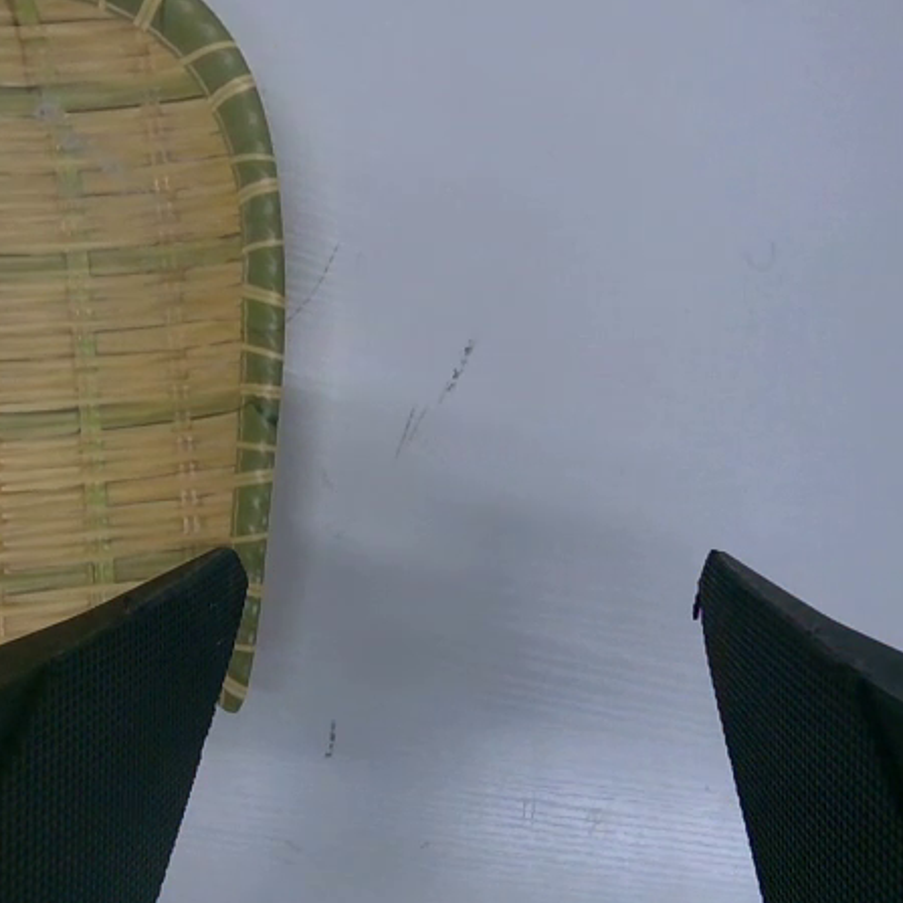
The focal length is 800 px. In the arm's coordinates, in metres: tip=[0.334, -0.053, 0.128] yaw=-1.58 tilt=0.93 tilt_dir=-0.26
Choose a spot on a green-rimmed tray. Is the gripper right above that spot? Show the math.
Green-rimmed tray: pixel (55, 328)
Spot straight below the gripper: (369, 527)
Error right in the image: about -0.092 m
Error up in the image: about 0.056 m
Image right, in the arm's axes = (cos(yaw), sin(yaw)) = (cos(-1.58), sin(-1.58)) = (-0.009, -1.000)
Image up, in the arm's axes = (-sin(yaw), cos(yaw)) = (1.000, -0.009)
Move = error right * image right + error up * image up = -0.092 * (-0.009, -1.000) + 0.056 * (1.000, -0.009) = (0.057, 0.091) m
Goal = tip + move = (0.334, -0.053) + (0.057, 0.091) = (0.391, 0.038) m
Length of the move = sqrt(0.057^2 + 0.091^2) = 0.107 m
Lined up (within 0.02 m)? 0.107 >= 0.02, so no
